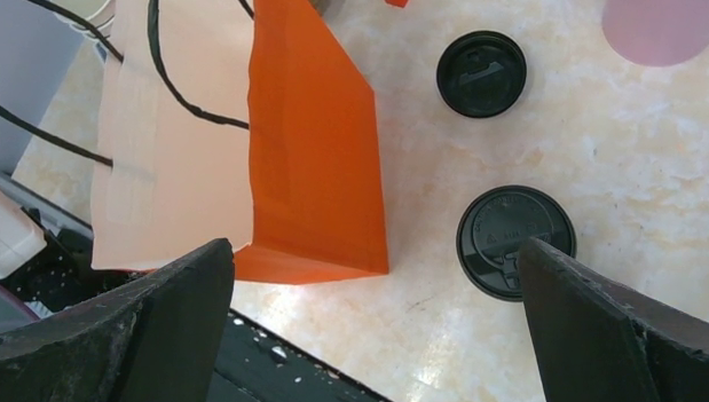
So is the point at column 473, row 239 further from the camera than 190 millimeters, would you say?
yes

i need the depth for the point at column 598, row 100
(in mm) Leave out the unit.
478

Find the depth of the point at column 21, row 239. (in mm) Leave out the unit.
495

